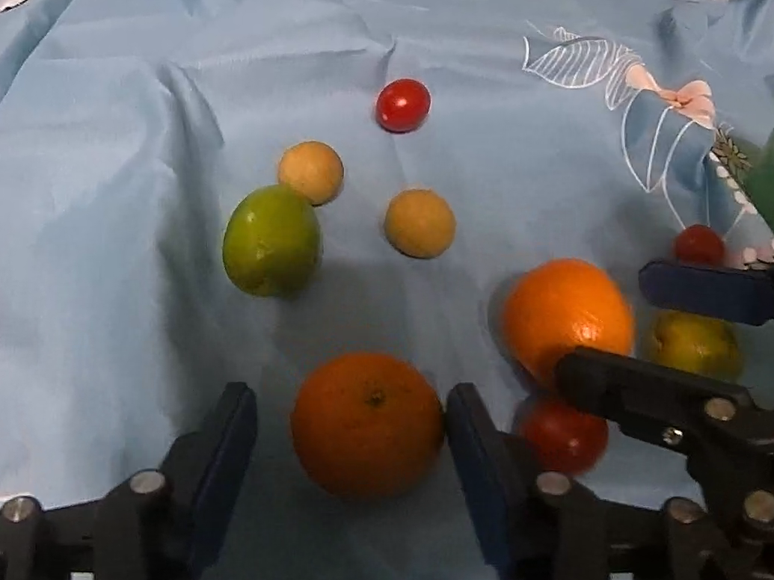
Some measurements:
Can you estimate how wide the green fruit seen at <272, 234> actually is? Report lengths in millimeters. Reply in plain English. From the image, the width of the green fruit seen at <272, 234> is estimated at 33 mm.
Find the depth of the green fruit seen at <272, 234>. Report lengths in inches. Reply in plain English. The camera sees the green fruit seen at <272, 234> at a depth of 5.6 in.
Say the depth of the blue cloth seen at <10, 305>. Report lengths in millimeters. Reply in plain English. The depth of the blue cloth seen at <10, 305> is 140 mm.
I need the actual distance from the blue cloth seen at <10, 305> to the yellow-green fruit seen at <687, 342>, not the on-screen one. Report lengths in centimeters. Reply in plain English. The distance separating the blue cloth seen at <10, 305> and the yellow-green fruit seen at <687, 342> is roughly 25.6 cm.
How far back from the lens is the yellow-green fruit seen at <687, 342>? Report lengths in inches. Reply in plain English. The range from the camera to the yellow-green fruit seen at <687, 342> is 5.3 in.
